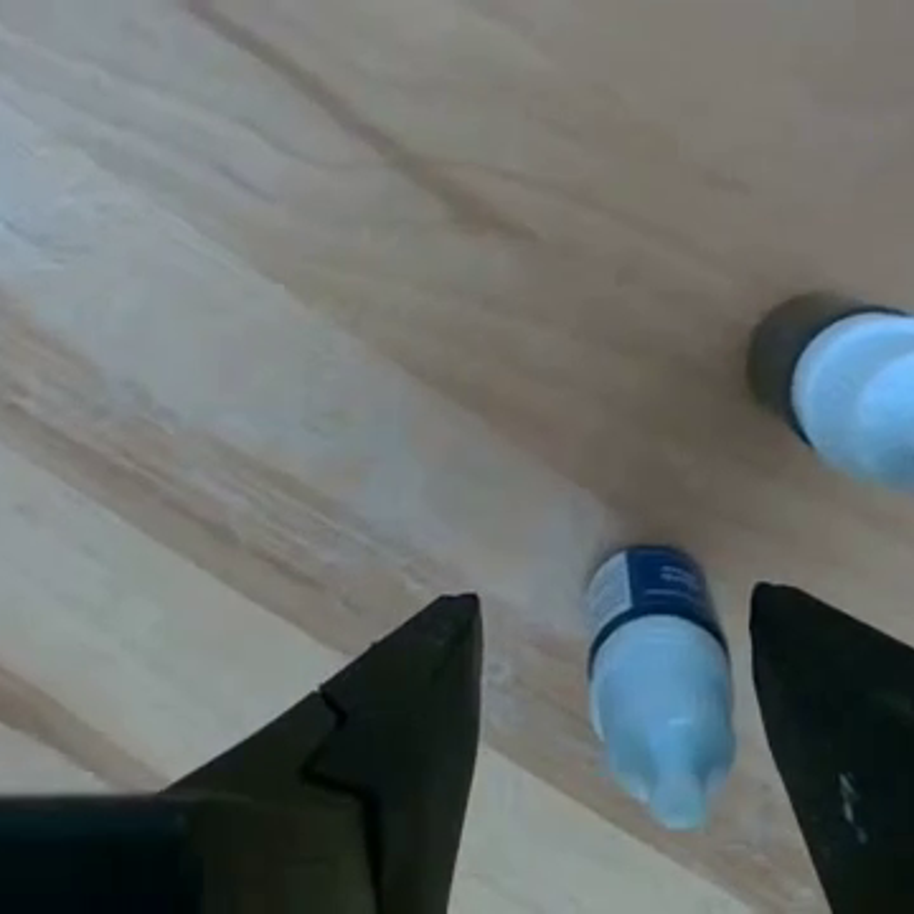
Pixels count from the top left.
The blue bottle at (658,679) sits 9 cm from the camera.
